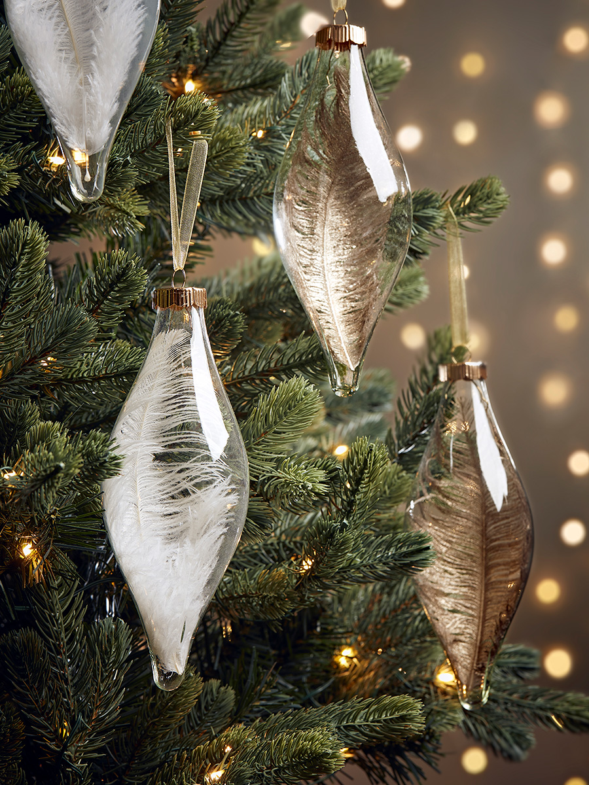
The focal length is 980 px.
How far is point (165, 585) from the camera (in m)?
0.341
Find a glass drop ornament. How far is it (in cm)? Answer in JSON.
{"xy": [175, 482], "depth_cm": 33.9}
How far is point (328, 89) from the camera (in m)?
0.389
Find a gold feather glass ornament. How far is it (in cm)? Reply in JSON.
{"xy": [468, 514], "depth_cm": 43.3}
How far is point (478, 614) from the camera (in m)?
0.435
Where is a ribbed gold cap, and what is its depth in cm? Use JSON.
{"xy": [179, 297], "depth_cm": 35.1}
